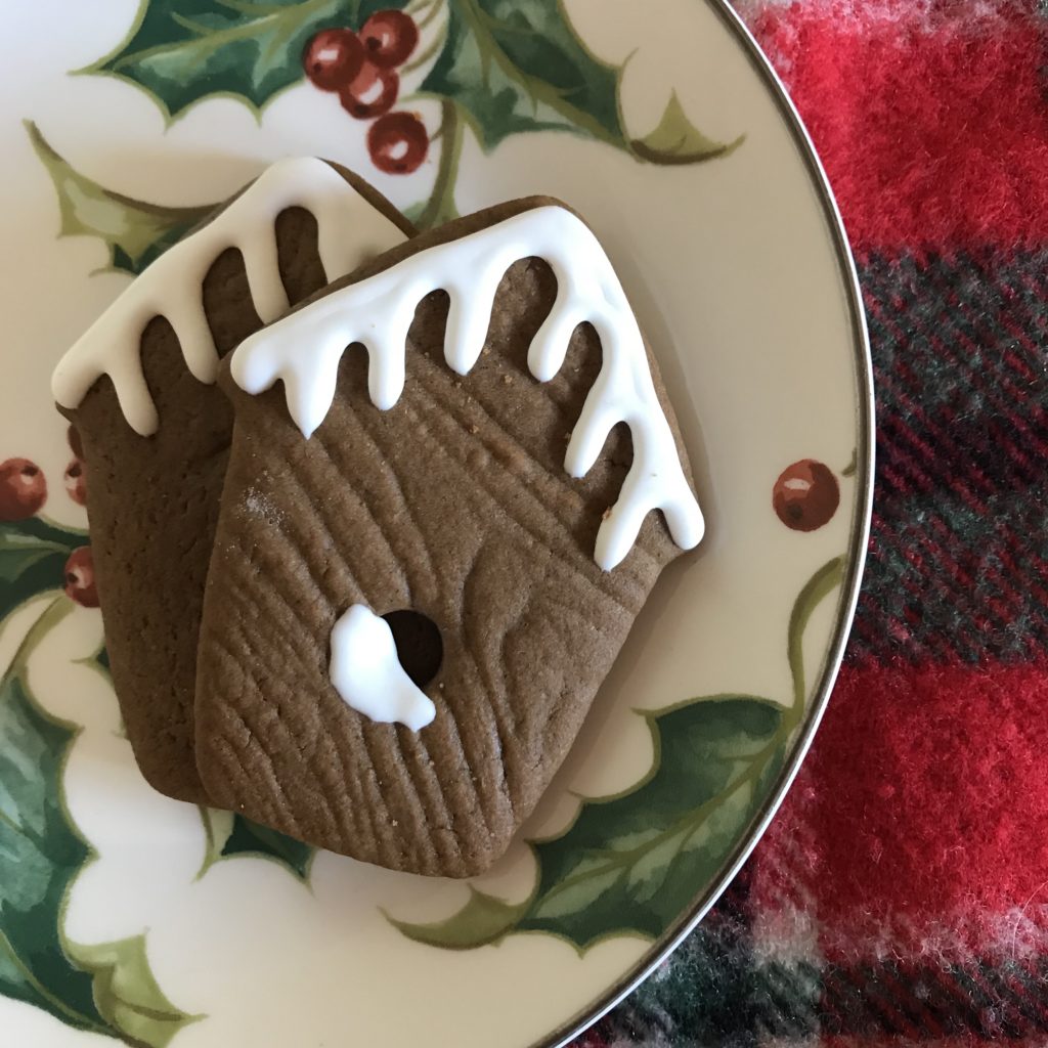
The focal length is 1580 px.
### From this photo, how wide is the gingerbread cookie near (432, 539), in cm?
roughly 5.7 centimeters

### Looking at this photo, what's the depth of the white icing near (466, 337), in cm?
Approximately 20.7 centimeters.

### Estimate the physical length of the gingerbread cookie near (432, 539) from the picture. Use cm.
About 9.0 centimeters.

